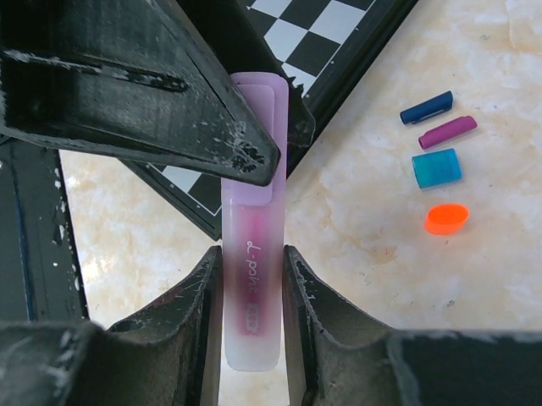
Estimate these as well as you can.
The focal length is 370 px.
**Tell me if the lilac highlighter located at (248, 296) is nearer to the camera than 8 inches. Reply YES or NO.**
YES

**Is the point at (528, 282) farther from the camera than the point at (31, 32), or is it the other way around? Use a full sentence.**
Between the point at (31, 32) and the point at (528, 282), the one that lies farther from the camera is the point at (528, 282).

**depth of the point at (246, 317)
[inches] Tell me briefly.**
The point at (246, 317) is at a depth of 5.4 inches.

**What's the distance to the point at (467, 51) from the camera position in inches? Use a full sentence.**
The distance between the camera and the point at (467, 51) comes out to 12.3 inches.

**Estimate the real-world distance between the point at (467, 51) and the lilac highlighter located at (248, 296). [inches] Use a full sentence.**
The direct distance between the point at (467, 51) and the lilac highlighter located at (248, 296) works out to 11.7 inches.

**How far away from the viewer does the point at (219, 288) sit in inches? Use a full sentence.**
From the lens, the point at (219, 288) is about 4.2 inches away.

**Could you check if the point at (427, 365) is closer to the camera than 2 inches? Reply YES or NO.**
YES

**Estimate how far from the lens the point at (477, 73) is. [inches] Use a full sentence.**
Measured from the camera, the point at (477, 73) is 11.9 inches away.

